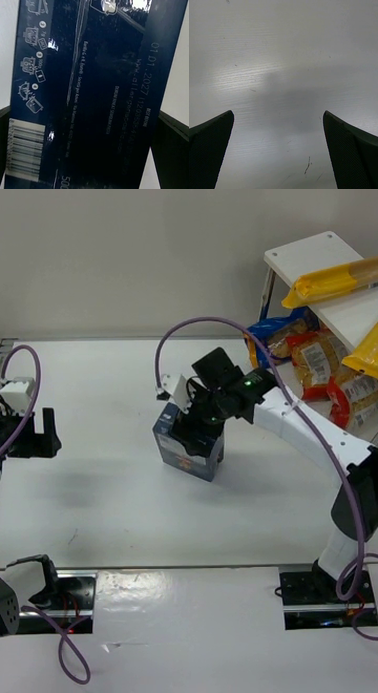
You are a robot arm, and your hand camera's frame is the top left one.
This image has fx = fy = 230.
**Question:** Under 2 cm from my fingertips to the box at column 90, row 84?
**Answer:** No

